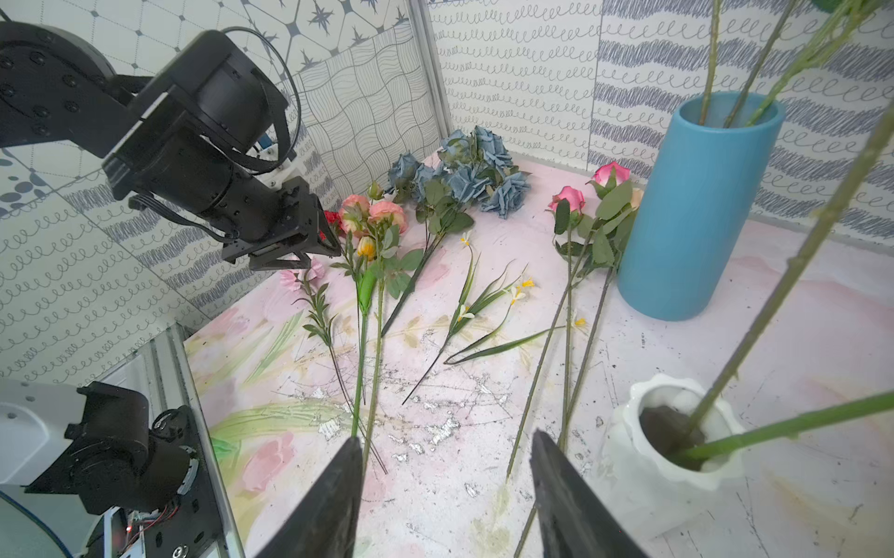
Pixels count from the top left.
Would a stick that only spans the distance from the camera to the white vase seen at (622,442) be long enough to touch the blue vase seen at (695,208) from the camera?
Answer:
no
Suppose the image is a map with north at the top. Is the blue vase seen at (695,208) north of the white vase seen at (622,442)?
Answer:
yes
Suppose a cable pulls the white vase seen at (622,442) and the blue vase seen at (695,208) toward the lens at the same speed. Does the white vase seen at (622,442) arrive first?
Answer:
yes
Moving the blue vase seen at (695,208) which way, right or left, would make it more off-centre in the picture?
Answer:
right
